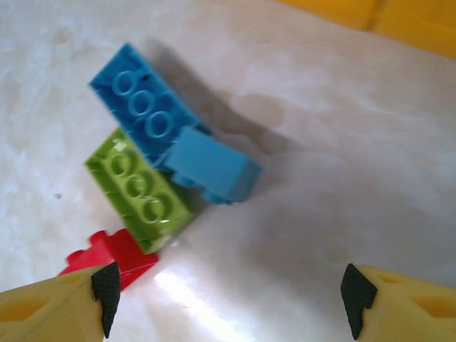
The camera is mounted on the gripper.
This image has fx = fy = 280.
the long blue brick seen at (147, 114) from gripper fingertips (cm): 8.9
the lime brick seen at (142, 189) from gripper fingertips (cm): 7.3
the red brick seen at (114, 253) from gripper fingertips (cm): 6.2
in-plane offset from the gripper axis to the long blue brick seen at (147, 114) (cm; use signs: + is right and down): -4.0, -3.9
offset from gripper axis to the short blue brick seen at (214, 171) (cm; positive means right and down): -0.6, -2.4
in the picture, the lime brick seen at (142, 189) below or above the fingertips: above
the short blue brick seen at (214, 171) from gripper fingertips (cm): 4.2
